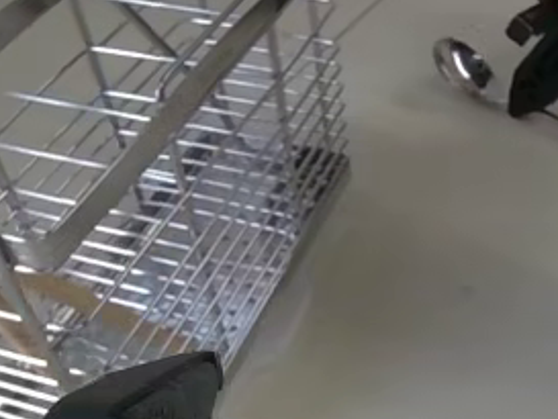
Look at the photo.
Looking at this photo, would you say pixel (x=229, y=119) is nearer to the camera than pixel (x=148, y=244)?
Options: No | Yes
No
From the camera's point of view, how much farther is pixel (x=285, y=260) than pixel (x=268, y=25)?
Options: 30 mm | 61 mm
61 mm
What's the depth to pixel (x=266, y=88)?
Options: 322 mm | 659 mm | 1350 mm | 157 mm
322 mm
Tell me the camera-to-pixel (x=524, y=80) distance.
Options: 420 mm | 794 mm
420 mm
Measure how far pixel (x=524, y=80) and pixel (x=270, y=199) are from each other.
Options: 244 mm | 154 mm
154 mm
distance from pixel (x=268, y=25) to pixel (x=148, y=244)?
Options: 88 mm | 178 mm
88 mm
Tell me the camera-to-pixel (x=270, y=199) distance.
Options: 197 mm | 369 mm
369 mm
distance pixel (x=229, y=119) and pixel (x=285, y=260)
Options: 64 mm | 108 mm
64 mm
